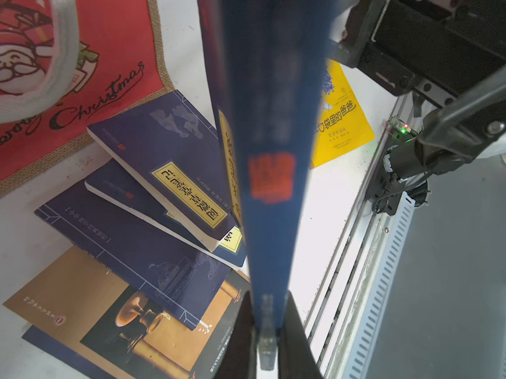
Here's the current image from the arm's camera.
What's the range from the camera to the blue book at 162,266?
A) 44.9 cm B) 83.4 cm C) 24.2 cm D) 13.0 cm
C) 24.2 cm
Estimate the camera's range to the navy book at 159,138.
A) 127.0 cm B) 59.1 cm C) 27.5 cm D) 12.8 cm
C) 27.5 cm
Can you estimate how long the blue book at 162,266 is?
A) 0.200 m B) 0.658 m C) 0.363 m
A) 0.200 m
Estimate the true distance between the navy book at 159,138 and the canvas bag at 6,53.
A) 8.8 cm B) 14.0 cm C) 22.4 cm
B) 14.0 cm
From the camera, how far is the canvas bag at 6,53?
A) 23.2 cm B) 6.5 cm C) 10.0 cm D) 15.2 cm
D) 15.2 cm
